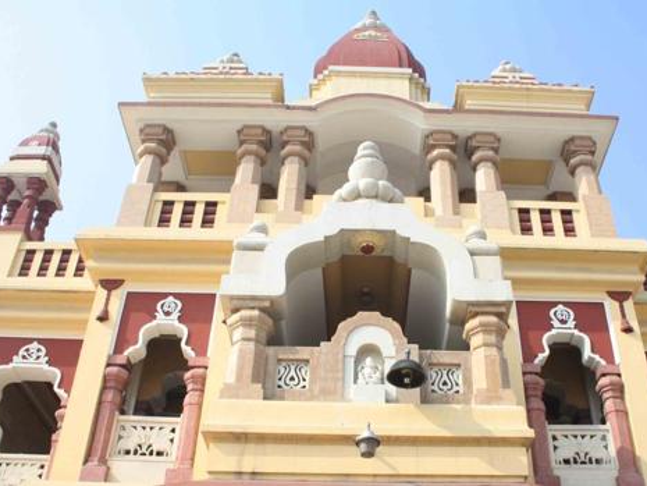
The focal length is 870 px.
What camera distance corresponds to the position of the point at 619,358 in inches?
387

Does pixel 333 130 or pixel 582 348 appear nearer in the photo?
pixel 582 348

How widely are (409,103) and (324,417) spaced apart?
20.3 ft

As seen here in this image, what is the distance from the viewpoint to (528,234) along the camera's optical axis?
11470 mm

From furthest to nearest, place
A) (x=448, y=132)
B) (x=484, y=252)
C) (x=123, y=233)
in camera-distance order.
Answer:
1. (x=448, y=132)
2. (x=123, y=233)
3. (x=484, y=252)

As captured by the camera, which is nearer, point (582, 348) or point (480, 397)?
point (480, 397)

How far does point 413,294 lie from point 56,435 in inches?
165

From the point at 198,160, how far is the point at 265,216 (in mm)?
2664

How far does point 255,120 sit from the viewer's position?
41.7 feet

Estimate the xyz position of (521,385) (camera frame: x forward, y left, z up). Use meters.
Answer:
(9.61, -2.19, -1.57)

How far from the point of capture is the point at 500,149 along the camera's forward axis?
13012 mm

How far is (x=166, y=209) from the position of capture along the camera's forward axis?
38.7ft

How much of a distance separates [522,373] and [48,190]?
25.0ft

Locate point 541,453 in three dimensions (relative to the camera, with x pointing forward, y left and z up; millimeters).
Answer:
(9071, -2288, -2202)

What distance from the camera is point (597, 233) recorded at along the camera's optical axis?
37.1 feet

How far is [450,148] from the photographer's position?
41.5 feet

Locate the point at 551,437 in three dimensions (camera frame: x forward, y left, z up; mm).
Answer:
(9337, -2462, -2103)

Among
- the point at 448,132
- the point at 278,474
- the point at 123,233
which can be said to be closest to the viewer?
the point at 278,474

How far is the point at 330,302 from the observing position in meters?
10.3

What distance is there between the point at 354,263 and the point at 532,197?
541 centimetres

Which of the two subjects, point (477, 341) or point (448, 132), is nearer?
point (477, 341)

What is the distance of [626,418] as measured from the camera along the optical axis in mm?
9381

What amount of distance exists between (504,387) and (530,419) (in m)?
1.55
